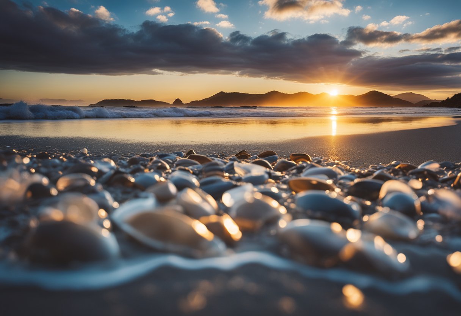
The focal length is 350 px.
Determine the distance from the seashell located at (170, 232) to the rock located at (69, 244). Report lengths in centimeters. Close to 5.2 cm.
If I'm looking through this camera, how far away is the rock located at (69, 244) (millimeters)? Close to 177 mm.
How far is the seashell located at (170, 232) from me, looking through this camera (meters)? Roughly 0.200 m from the viewpoint.
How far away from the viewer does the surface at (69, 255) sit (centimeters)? Close to 17.5 cm.
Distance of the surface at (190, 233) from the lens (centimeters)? About 19.9 cm.
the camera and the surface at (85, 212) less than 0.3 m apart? yes
